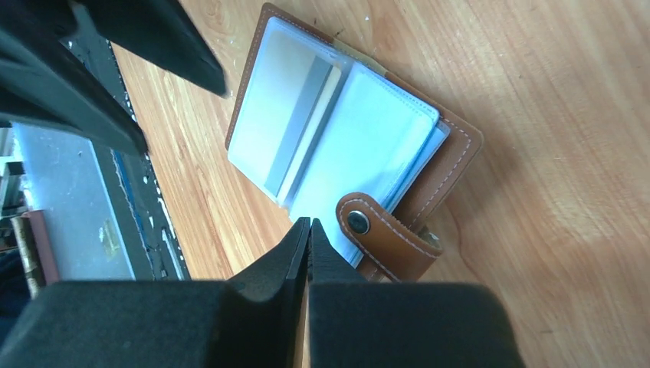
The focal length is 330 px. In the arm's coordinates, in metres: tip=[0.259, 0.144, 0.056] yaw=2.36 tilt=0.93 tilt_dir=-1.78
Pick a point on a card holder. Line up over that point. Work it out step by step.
Card holder: pixel (395, 243)
Spot straight below the gripper: (356, 209)
Gap right in the picture ≈ 0.044 m
Gap up in the picture ≈ 0.001 m
Picture right, in the arm's axes = (cos(yaw), sin(yaw)) = (cos(2.36), sin(2.36)) = (-0.710, 0.704)
Picture up, in the arm's axes = (-sin(yaw), cos(yaw)) = (-0.704, -0.710)
Move = gap right × picture right + gap up × picture up = 0.044 × (-0.710, 0.704) + 0.001 × (-0.704, -0.710) = (-0.032, 0.030) m
Goal = tip + move = (0.259, 0.144) + (-0.032, 0.030) = (0.227, 0.174) m
Distance to move = √((-0.032)² + 0.030²) = 0.044 m
Lined up to begin with (within 0.02 m)? 0.044 ≥ 0.02, so no
